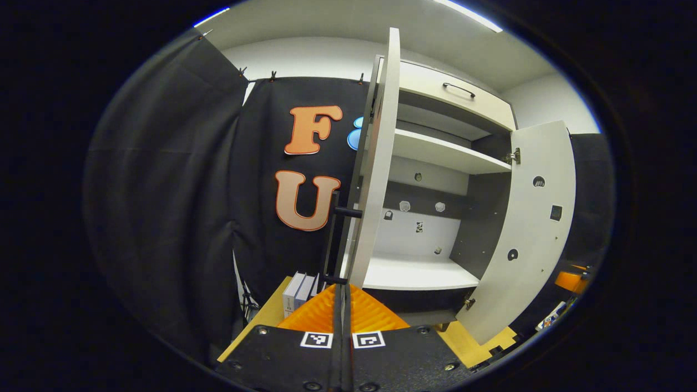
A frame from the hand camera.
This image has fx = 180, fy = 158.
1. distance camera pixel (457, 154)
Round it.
The camera is 40 centimeters from pixel (457, 154).
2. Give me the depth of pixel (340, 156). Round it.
Pixel (340, 156) sits about 79 centimeters away.
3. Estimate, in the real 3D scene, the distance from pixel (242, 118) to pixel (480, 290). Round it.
Looks like 135 centimeters.
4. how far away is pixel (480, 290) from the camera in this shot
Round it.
That's 36 centimeters.
